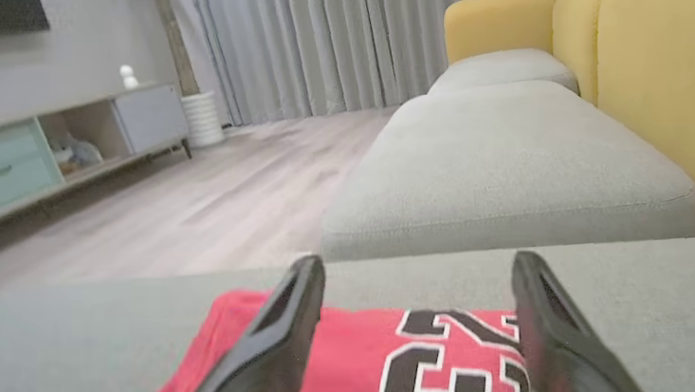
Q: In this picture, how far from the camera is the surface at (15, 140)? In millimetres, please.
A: I'd say 2146 mm.
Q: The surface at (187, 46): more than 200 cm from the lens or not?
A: Yes.
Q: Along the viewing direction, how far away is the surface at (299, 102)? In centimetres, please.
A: It's about 398.7 cm away.
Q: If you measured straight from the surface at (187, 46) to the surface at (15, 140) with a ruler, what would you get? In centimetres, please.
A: Somewhere around 182.2 cm.
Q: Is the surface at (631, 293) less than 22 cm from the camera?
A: No.
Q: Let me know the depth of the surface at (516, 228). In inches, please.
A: Roughly 22.7 in.
